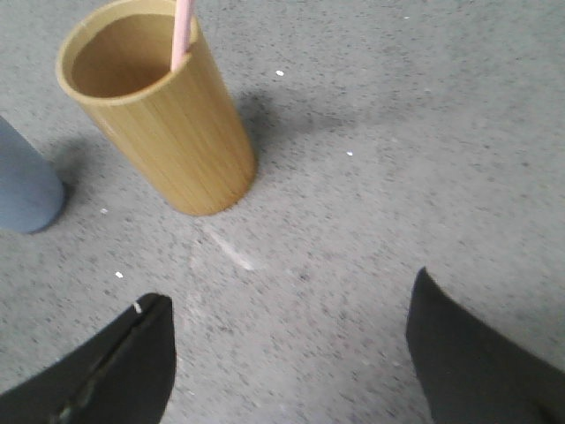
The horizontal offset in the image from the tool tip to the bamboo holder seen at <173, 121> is sixty-two millimetres left.
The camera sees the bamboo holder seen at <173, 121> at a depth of two hundred thirty-nine millimetres.
